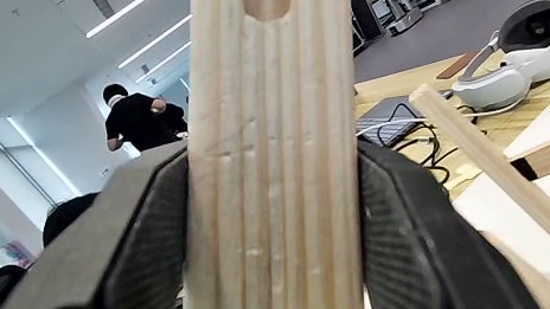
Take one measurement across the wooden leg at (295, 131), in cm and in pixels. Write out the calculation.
Actual size ≈ 3.6 cm
Endpoints: (192, 131), (352, 131)
Size in the image = 352 − 192 = 160 px
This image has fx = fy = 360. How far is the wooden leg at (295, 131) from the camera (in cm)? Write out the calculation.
Distance = focal length × actual size ÷ size in the image = 360 × 3.6 ÷ 160 = 8.1 cm
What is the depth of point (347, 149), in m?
0.081
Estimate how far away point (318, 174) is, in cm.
7.9
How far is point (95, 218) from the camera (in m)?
0.063
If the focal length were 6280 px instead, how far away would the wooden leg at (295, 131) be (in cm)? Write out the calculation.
Distance = focal length × actual size ÷ size in the image = 6280 × 3.6 ÷ 160 = 141.3 cm
